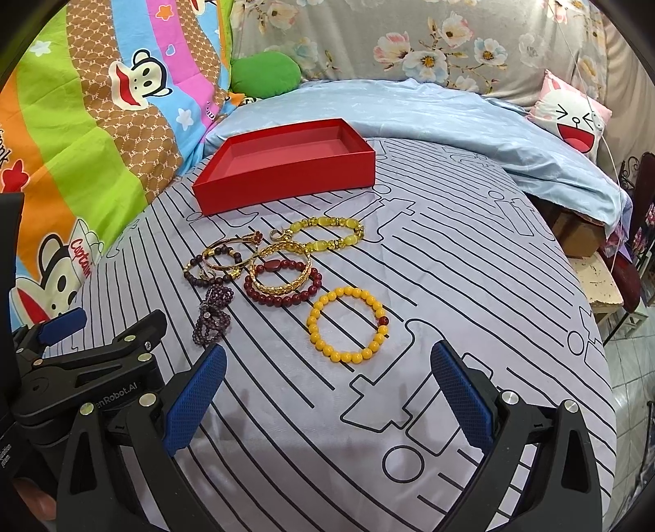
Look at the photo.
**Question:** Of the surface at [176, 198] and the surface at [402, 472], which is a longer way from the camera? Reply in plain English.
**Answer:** The surface at [176, 198].

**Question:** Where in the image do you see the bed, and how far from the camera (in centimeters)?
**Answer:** [450, 287], 20.2 centimeters

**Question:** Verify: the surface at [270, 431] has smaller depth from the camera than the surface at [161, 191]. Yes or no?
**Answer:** yes

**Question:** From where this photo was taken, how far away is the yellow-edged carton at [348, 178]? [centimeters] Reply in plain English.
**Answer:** I'd need a view that shows the yellow-edged carton, and this one doesn't.

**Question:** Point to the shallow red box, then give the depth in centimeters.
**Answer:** [287, 168], 28.3 centimeters

